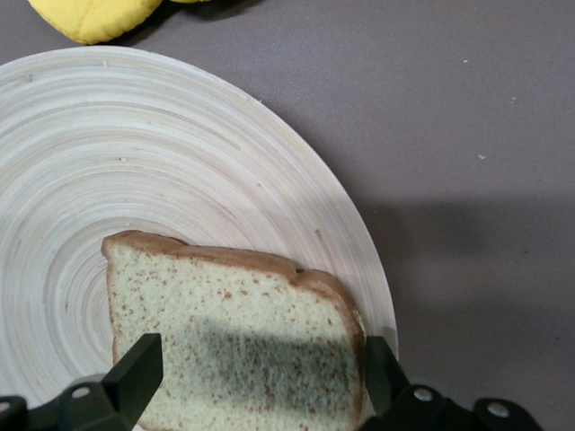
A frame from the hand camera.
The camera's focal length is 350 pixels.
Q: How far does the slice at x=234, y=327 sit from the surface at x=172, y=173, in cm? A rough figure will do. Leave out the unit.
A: 8
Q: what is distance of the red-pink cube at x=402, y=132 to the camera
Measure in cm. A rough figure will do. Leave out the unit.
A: Not found
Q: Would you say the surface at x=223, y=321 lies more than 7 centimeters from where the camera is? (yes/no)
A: Yes
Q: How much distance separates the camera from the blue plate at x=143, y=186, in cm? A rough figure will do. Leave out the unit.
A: Not visible
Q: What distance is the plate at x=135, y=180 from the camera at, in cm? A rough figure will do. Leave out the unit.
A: 19
